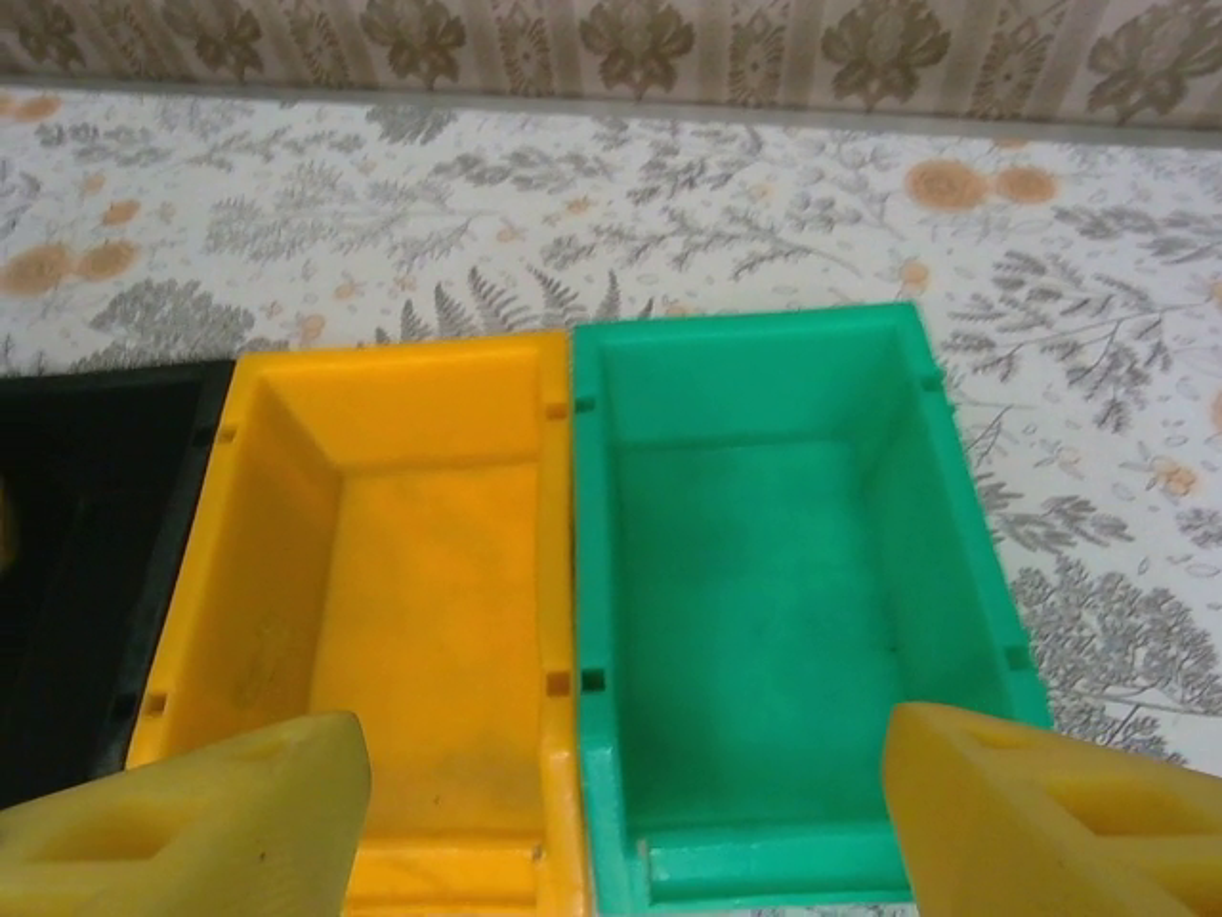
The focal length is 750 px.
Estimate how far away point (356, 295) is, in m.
0.38
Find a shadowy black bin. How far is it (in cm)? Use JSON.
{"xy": [104, 449], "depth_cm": 31.4}
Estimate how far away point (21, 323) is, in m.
0.39
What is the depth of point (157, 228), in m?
0.42
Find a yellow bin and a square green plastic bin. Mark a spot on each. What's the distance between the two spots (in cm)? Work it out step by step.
Yellow bin: pixel (375, 564), depth ≈ 30.3 cm
Square green plastic bin: pixel (791, 574), depth ≈ 28.8 cm
Gap across the image ≈ 16.6 cm
Depth gap = 30.3 - 28.8 = 1.5 cm
Straight-line distance = √(gap across the image² + depth gap²) = √(16.6² + 1.5²) = 16.7 cm
